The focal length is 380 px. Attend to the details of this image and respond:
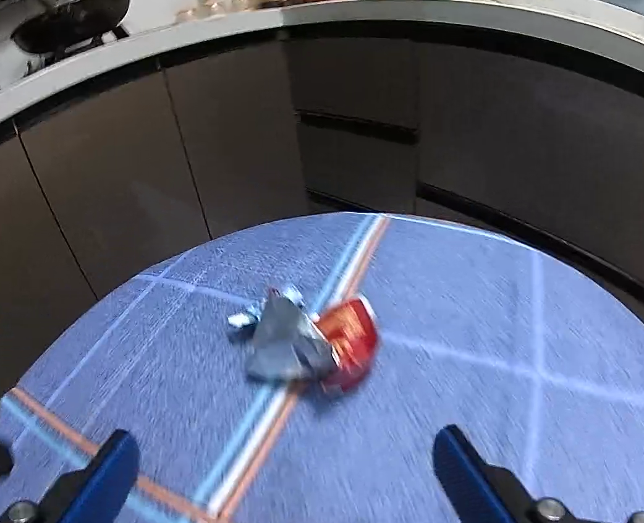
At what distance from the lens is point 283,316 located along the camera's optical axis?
21.9 cm

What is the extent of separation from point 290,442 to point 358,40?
772mm

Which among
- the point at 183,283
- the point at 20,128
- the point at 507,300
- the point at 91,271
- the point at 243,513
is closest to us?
the point at 243,513

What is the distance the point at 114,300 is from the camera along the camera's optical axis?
1.003ft

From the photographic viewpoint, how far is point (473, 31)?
1.759ft

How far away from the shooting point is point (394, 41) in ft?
2.134

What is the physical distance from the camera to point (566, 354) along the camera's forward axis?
22.3 centimetres

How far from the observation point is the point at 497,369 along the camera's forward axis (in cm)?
22.0

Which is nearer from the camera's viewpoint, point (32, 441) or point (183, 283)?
point (32, 441)

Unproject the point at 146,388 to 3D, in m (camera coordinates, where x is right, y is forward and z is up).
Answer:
(-0.118, 0.227, -0.083)

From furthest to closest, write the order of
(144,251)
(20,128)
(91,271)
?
(144,251) > (91,271) > (20,128)

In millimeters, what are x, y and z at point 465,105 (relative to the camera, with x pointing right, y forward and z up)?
(265, 628, 295)

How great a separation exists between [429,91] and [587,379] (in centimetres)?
61.2

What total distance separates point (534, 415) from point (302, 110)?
891mm

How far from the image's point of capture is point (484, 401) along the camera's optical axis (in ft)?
0.667

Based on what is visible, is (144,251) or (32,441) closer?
(32,441)

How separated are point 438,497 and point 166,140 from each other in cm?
77.4

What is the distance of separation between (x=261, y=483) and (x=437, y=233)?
0.862 feet

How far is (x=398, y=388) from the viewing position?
8.56 inches

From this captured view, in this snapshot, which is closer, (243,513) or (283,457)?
(243,513)

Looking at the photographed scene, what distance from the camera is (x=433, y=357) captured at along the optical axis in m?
0.234

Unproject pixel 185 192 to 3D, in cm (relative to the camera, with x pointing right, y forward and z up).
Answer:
(-29.8, 80.0, 16.0)

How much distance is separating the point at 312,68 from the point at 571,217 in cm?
64.0
